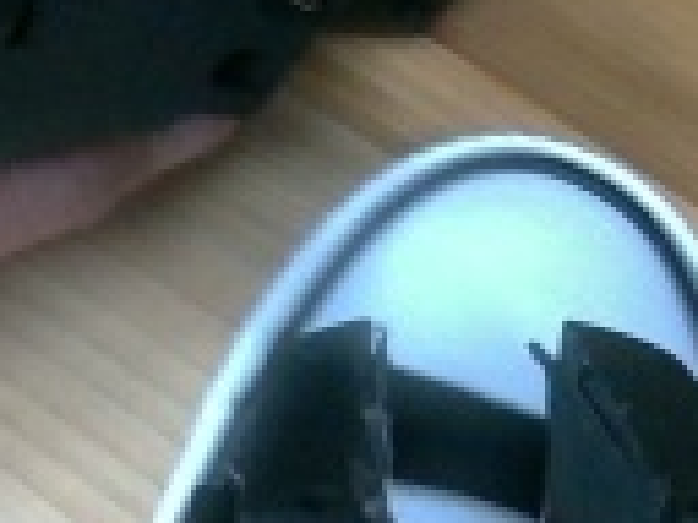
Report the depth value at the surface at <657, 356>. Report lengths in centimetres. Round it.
It's roughly 10 cm from the lens.
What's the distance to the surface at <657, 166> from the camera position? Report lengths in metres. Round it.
It's about 0.22 m away.
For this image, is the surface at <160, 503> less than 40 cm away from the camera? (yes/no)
yes
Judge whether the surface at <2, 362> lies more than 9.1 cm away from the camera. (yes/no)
yes
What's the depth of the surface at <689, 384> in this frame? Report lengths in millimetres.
Close to 93 mm.
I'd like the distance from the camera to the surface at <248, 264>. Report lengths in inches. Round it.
I'd say 9 in.
